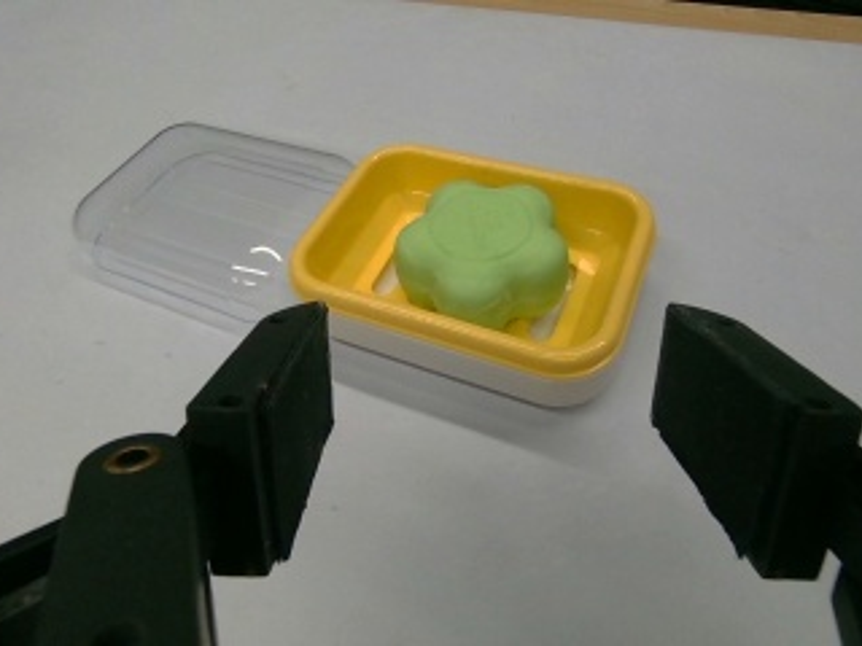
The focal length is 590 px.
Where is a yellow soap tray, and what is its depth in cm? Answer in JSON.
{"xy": [338, 235], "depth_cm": 24.7}
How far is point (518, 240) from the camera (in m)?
0.21
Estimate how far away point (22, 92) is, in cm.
40.1
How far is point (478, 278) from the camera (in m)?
0.20
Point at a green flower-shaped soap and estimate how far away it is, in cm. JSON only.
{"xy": [486, 248], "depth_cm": 20.6}
